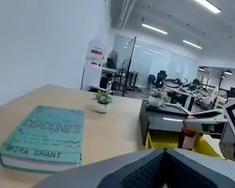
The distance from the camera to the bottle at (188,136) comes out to 272 millimetres.
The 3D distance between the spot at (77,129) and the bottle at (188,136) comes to 303 millimetres.
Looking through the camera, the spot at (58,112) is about 417 millimetres away.
